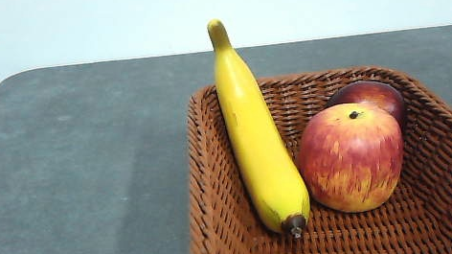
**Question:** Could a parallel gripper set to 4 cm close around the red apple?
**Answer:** no

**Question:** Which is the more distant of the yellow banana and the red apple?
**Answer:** the yellow banana

